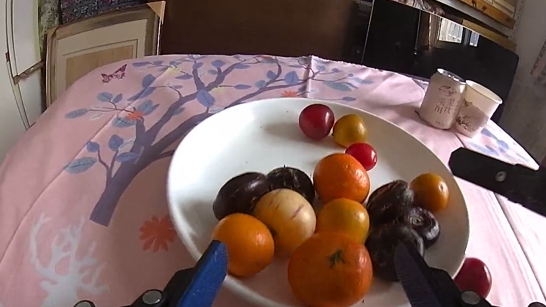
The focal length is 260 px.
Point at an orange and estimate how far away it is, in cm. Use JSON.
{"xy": [329, 269], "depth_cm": 12.1}
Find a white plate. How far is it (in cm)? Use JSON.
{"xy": [255, 135], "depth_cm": 26.9}
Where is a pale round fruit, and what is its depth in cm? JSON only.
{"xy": [286, 212], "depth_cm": 15.1}
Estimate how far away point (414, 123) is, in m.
0.39
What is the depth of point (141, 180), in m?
0.21
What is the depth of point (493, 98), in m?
0.37
